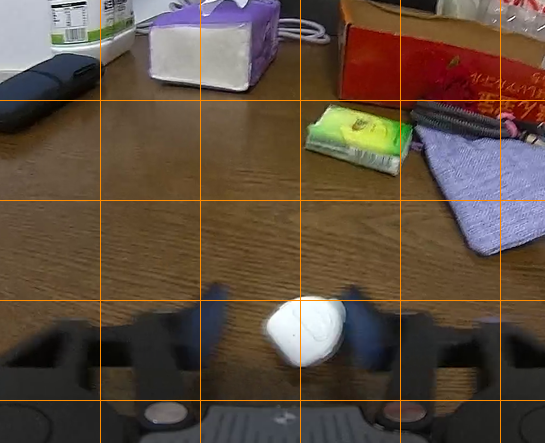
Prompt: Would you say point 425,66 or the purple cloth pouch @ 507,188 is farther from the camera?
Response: point 425,66

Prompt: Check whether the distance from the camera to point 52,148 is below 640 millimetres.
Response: yes

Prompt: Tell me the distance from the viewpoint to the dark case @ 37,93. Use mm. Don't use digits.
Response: two hundred ninety-six millimetres

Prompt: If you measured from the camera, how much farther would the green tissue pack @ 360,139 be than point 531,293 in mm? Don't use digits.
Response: seventy-six millimetres

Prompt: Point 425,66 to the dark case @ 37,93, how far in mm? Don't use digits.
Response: three hundred forty millimetres

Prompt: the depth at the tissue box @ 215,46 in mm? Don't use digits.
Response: three hundred thirty-six millimetres

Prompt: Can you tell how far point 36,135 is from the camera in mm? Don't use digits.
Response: two hundred eighty-eight millimetres

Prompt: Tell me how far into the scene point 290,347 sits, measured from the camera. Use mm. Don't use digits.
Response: one hundred fifty millimetres

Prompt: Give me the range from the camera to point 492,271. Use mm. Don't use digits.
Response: one hundred ninety-six millimetres

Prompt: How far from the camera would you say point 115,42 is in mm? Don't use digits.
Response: four hundred sixteen millimetres

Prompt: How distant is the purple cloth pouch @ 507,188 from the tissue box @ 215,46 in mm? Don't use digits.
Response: two hundred sixty-five millimetres

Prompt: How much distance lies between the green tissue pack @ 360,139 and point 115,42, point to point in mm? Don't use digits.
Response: three hundred twenty-five millimetres

